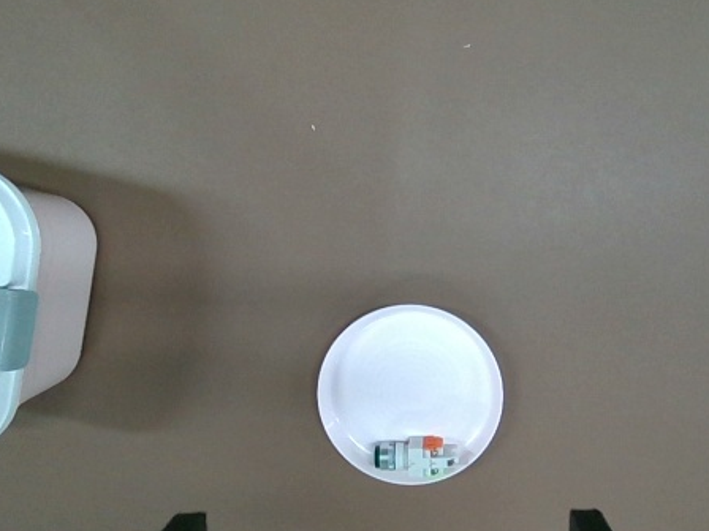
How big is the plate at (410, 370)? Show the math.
Physical size ≈ 18.4 cm
Edges: (318, 395), (502, 395)
Apparent size = 502 - 318 = 184 px
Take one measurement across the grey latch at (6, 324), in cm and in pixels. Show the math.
Physical size ≈ 6.5 cm
Edges: (0, 371), (12, 289)
Apparent size = √((12 - 0)² + (371 - 289)²) = 83 px
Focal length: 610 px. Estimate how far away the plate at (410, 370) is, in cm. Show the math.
Depth = focal length × physical size / apparent size = 610 × 18.4 / 184 = 61.0 cm
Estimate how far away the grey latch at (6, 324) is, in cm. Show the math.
Depth = focal length × physical size / apparent size = 610 × 6.5 / 83 = 47.8 cm
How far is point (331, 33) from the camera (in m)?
0.589
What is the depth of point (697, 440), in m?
0.624
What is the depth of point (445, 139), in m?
0.598
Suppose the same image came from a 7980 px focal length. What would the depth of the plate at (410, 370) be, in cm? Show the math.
Depth = focal length × physical size / apparent size = 7980 × 18.4 / 184 = 798.0 cm
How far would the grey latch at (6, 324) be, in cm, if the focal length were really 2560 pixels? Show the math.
Depth = focal length × physical size / apparent size = 2560 × 6.5 / 83 = 200.5 cm
